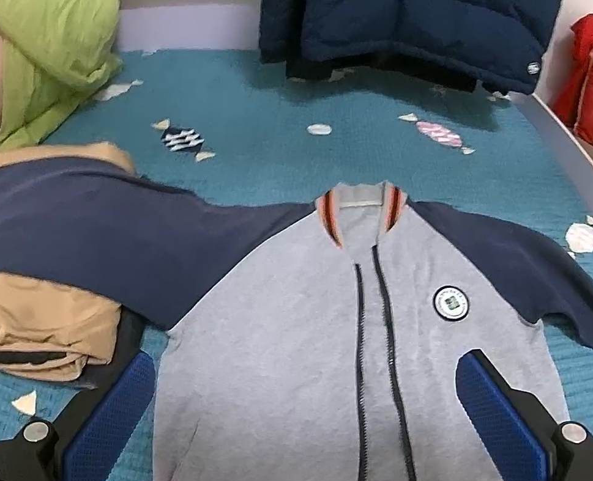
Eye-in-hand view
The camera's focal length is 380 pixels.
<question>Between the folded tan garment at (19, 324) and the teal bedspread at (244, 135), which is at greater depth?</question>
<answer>the teal bedspread</answer>
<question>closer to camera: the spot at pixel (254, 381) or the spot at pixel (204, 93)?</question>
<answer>the spot at pixel (254, 381)</answer>
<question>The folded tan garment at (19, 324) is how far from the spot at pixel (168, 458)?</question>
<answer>approximately 188 mm</answer>
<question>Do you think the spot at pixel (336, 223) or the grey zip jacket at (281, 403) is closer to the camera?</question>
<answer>the grey zip jacket at (281, 403)</answer>
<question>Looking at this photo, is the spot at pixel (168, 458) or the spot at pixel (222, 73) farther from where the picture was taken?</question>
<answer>the spot at pixel (222, 73)</answer>
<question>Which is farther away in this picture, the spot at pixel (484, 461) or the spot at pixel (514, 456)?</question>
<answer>the spot at pixel (484, 461)</answer>
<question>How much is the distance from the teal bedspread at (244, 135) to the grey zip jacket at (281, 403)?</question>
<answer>approximately 475 mm</answer>
